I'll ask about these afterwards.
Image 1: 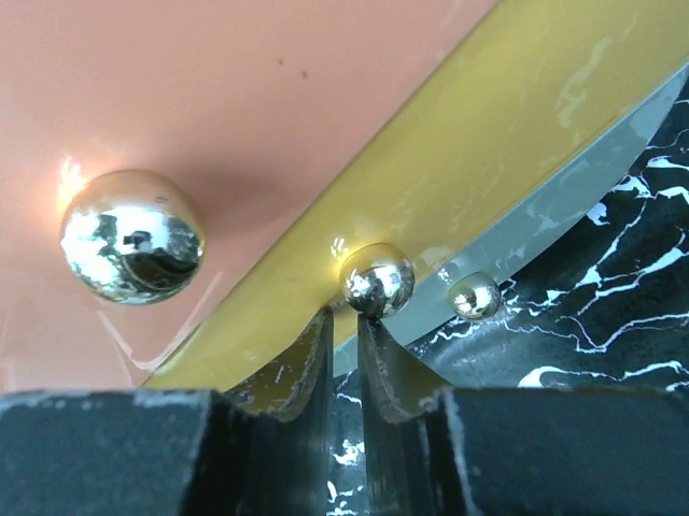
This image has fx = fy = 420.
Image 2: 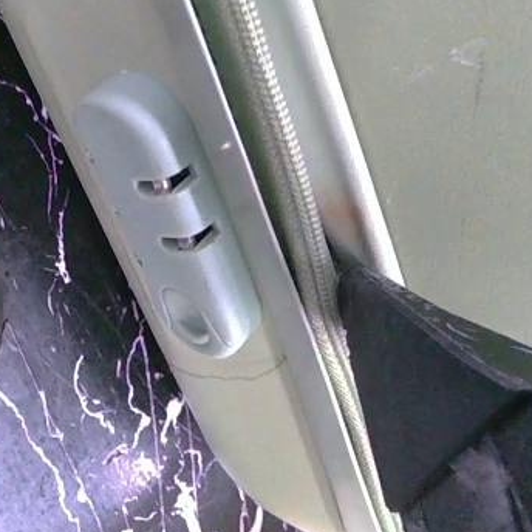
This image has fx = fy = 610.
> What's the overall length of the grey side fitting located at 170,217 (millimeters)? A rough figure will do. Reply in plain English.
It's 76 millimeters long.
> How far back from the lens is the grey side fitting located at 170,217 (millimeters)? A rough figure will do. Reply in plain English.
It's 137 millimeters away.
